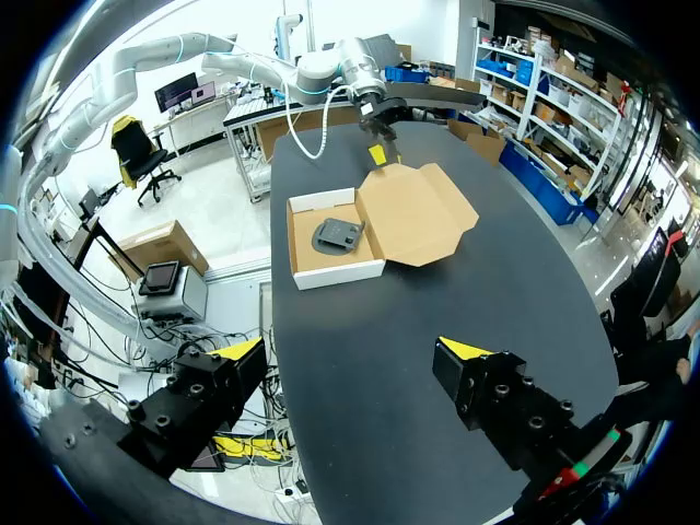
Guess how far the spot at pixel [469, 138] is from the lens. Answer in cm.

163.6 cm

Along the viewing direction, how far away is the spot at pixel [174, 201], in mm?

1875 mm

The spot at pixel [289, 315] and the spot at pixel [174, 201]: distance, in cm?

249.0 cm

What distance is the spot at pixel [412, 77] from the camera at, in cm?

169.0 cm

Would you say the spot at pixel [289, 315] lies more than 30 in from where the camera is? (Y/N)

N

